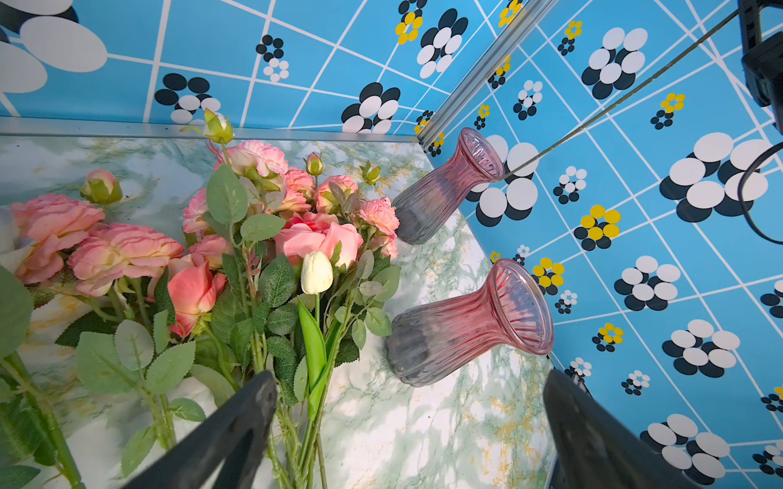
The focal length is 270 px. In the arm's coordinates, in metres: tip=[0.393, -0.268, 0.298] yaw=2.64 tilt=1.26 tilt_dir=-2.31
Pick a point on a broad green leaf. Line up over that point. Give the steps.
Broad green leaf: at (172, 364)
Going straight down, the gripper lands at: (233, 447)
Gap right in the image ≈ -0.076 m
Gap up in the image ≈ 0.051 m
Image right, in the arm's axes = (cos(yaw), sin(yaw)) = (cos(2.64), sin(2.64)) = (-0.877, 0.481)
Image up, in the arm's axes = (-sin(yaw), cos(yaw)) = (-0.481, -0.877)
Move = gap right * image right + gap up * image up = -0.076 * (-0.877, 0.481) + 0.051 * (-0.481, -0.877) = (0.042, -0.081) m
Target = tip + move = (0.393, -0.268) + (0.042, -0.081) = (0.435, -0.349) m
Distance to move = sqrt(0.042^2 + (-0.081)^2) = 0.091 m
Already lined up (within 0.02 m)? 0.091 >= 0.02, so no
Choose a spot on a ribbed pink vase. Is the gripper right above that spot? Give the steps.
Ribbed pink vase: at (441, 333)
Going straight down, the gripper lands at: (233, 447)
Gap right in the image ≈ 0.171 m
Gap up in the image ≈ 0.105 m
Image right, in the arm's axes = (cos(yaw), sin(yaw)) = (cos(2.64), sin(2.64)) = (-0.877, 0.481)
Image up, in the arm's axes = (-sin(yaw), cos(yaw)) = (-0.481, -0.877)
Move = gap right * image right + gap up * image up = 0.171 * (-0.877, 0.481) + 0.105 * (-0.481, -0.877) = (-0.200, -0.010) m
Target = tip + move = (0.393, -0.268) + (-0.200, -0.010) = (0.193, -0.278) m
Distance to move = sqrt((-0.200)^2 + (-0.010)^2) = 0.200 m
Lined up (within 0.02 m)? 0.200 >= 0.02, so no
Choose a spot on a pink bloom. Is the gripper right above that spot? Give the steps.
Pink bloom: at (129, 250)
Going straight down, the gripper lands at: (233, 447)
Gap right in the image ≈ -0.142 m
Gap up in the image ≈ 0.119 m
Image right, in the arm's axes = (cos(yaw), sin(yaw)) = (cos(2.64), sin(2.64)) = (-0.877, 0.481)
Image up, in the arm's axes = (-sin(yaw), cos(yaw)) = (-0.481, -0.877)
Move = gap right * image right + gap up * image up = -0.142 * (-0.877, 0.481) + 0.119 * (-0.481, -0.877) = (0.067, -0.173) m
Target = tip + move = (0.393, -0.268) + (0.067, -0.173) = (0.460, -0.441) m
Distance to move = sqrt(0.067^2 + (-0.173)^2) = 0.186 m
Lined up (within 0.02 m)? 0.186 >= 0.02, so no
